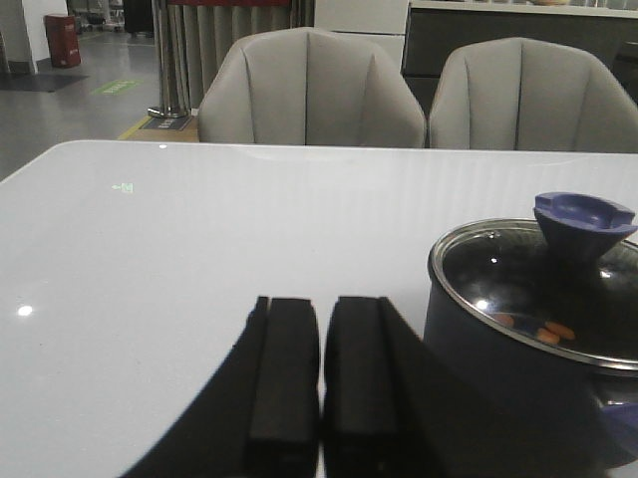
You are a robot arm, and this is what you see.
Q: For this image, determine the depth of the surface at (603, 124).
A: That's 42.8 inches.
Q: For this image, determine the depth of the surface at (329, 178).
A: That's 28.4 inches.
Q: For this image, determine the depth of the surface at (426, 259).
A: That's 20.3 inches.
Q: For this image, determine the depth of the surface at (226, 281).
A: That's 18.2 inches.
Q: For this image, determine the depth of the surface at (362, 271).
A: That's 19.2 inches.
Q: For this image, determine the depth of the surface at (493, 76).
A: That's 44.7 inches.
